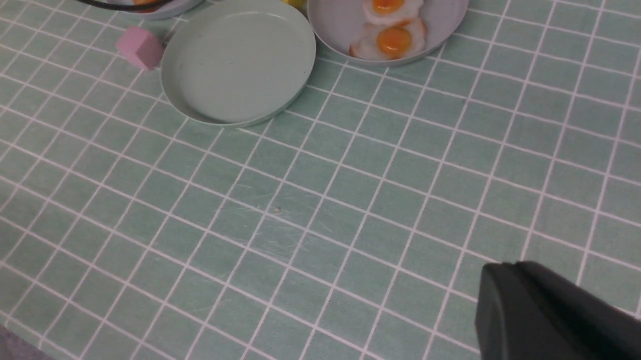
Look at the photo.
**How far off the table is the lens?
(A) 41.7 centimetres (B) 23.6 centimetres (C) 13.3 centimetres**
A

